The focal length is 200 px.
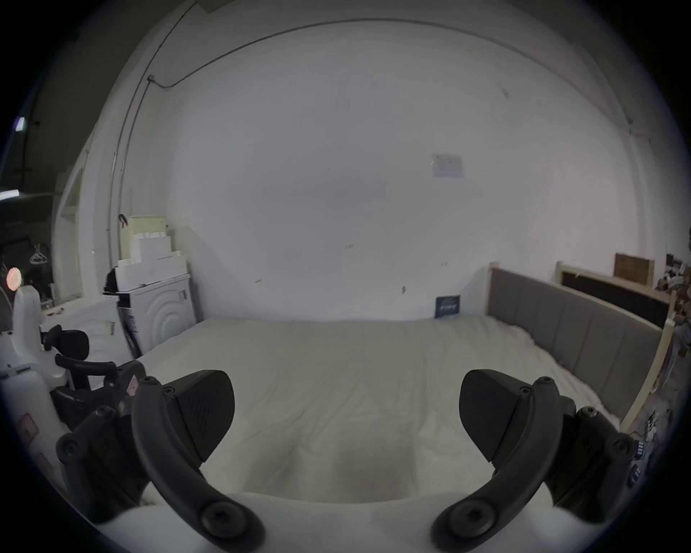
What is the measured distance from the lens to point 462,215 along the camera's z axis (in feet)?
3.763

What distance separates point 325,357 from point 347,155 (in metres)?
1.169

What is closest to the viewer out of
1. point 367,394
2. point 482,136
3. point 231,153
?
point 367,394

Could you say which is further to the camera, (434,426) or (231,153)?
(231,153)

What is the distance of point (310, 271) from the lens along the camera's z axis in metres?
1.309

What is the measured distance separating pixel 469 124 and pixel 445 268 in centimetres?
106.7

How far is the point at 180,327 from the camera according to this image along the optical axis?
1154 mm

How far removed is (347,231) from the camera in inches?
48.99

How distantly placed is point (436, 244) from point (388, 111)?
37.73 inches

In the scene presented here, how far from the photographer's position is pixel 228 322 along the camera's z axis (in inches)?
48.51

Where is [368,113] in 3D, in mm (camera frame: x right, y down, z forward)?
(156, -1090, 1079)

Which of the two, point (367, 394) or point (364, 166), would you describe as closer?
point (367, 394)

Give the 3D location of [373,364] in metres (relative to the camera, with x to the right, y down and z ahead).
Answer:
(0.114, 0.354, 0.776)

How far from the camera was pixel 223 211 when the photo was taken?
51.23 inches

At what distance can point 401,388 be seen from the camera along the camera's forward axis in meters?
0.614

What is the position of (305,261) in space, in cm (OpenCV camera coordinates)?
(-25.8, -10.0, 130.1)

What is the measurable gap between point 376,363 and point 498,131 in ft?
5.812

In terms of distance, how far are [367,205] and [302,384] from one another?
40.46 inches

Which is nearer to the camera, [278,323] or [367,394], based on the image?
[367,394]

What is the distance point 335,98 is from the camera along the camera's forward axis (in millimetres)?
1075

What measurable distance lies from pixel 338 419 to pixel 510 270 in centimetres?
145.5

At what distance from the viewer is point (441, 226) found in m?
1.177

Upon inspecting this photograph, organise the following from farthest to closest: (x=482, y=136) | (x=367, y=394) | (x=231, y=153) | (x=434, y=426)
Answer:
1. (x=231, y=153)
2. (x=482, y=136)
3. (x=367, y=394)
4. (x=434, y=426)
